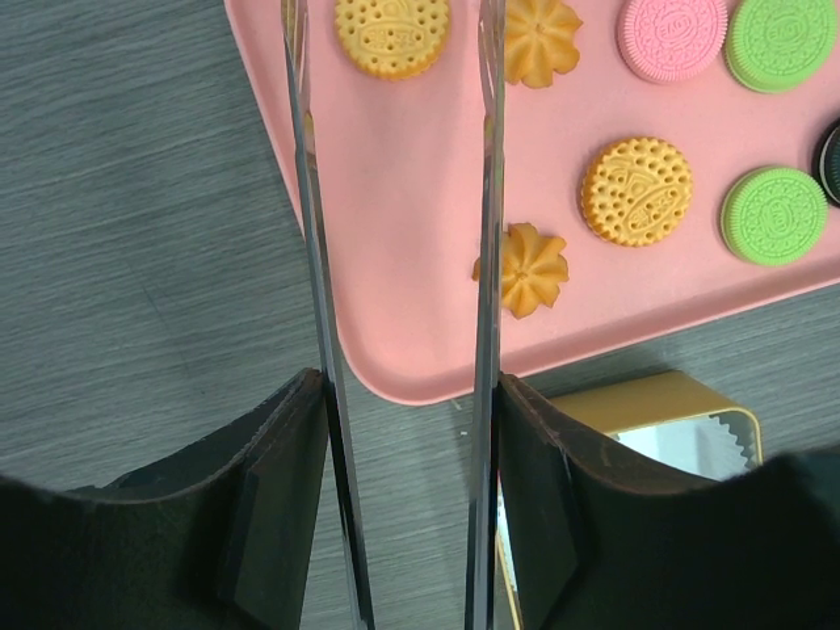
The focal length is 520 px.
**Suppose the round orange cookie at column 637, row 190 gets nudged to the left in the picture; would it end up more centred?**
yes

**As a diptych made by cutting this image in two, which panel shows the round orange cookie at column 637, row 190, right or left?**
right

